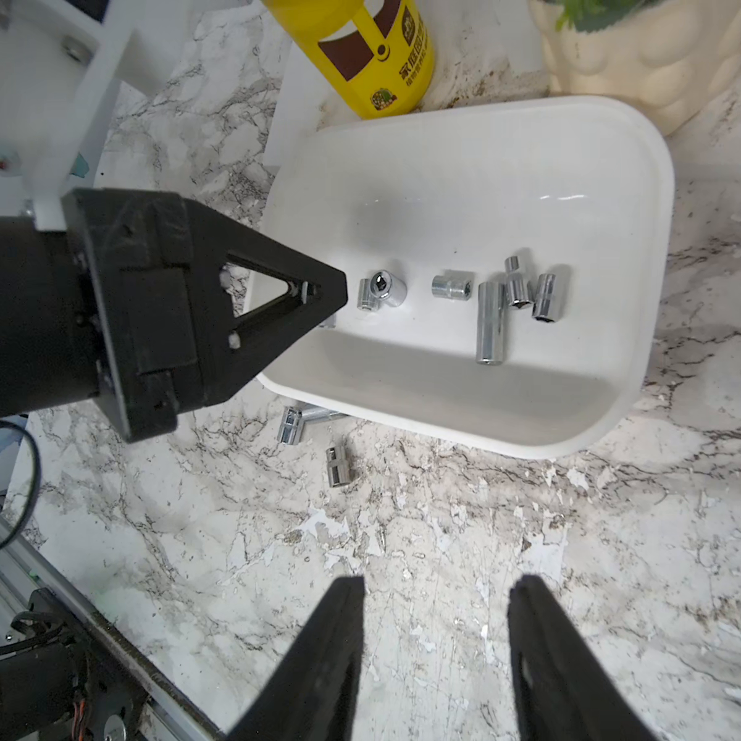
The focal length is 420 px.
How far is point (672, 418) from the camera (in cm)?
22.2
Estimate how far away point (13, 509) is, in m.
0.508
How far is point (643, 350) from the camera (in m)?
0.172
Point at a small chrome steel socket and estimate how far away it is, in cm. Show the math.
Location: (490, 291)
Opposite edges: (490, 364), (491, 281)
Span in pixels = sqrt((491 - 490)**2 + (364 - 281)**2) = 83 px
True span ~ 4.9 cm
Depth = focal length * true span / span in pixels = 420 * 4.9 / 83 = 24.8 cm
